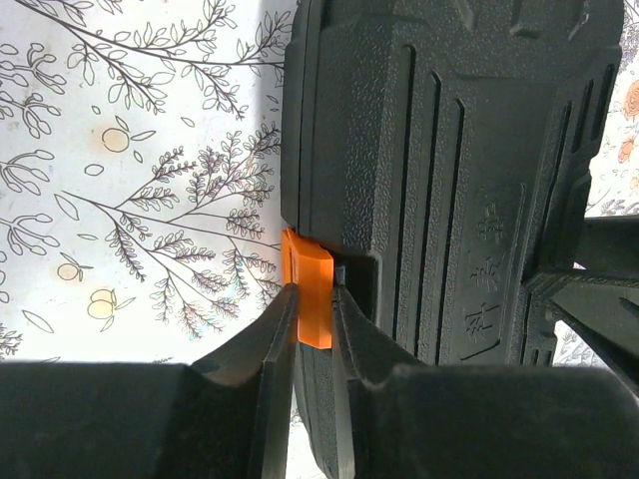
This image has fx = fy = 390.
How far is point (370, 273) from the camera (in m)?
0.139
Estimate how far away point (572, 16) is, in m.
0.147
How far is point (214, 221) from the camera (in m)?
0.171
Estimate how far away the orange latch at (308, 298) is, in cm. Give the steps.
Physical size ≈ 3.9 cm
Edge pixels: (308, 239), (308, 343)
Size in the image = 343 − 239 = 104 px
Depth = focal length × physical size ÷ size in the image = 390 × 3.9 ÷ 104 = 14.6 cm
